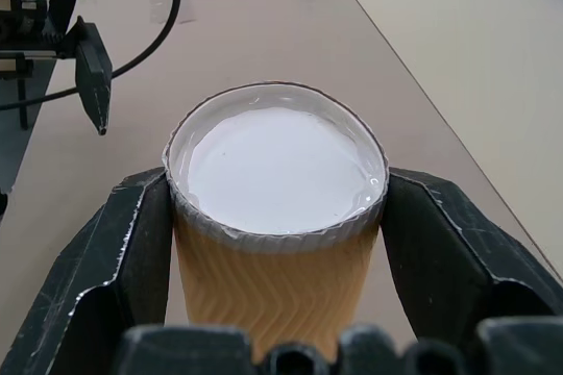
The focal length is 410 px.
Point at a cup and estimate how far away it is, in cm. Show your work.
Pixel: (277, 173)
Opposite edges: (175, 223), (378, 220)
Size in pixels = √((378 − 175)² + (223 − 220)²) = 203 px
Real size ≈ 4.8 cm
Distance from the camera = focal length × real size / size in pixels = 410 × 4.8 / 203 = 9.7 cm
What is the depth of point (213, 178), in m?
0.098
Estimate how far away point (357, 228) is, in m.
0.088
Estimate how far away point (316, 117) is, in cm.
11.3
